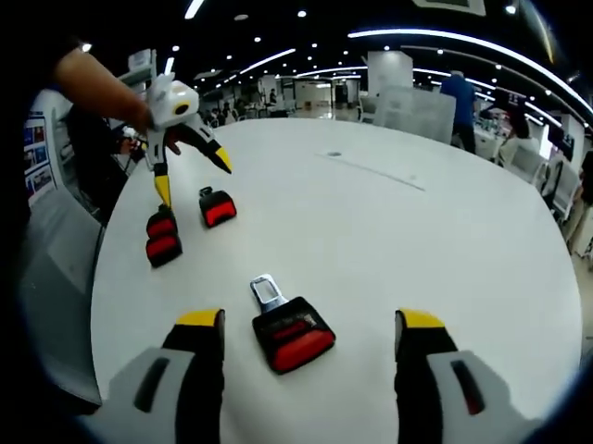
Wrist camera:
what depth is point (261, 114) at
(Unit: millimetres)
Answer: 5115
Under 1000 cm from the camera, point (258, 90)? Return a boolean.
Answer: True
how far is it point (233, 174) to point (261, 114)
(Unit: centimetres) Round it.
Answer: 583
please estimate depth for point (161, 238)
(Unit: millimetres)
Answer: 204
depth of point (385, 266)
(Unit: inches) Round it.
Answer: 8
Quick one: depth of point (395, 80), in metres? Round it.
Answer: 3.48
